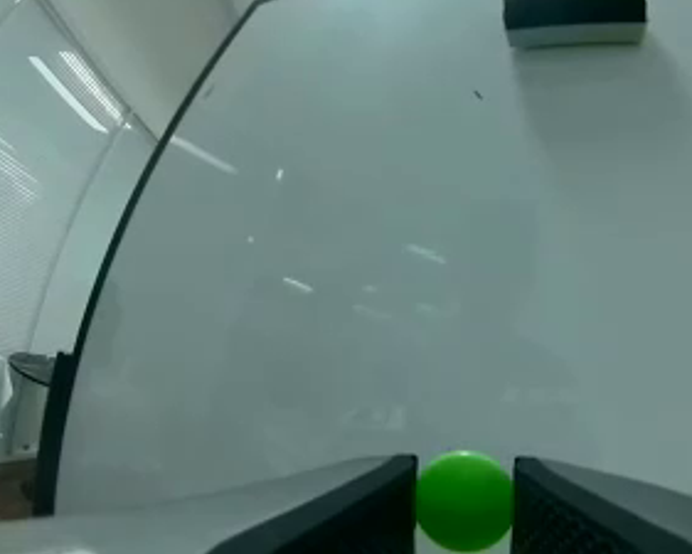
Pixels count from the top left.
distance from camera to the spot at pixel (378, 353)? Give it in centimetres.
23.0 cm
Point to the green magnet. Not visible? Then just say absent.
(469, 501)
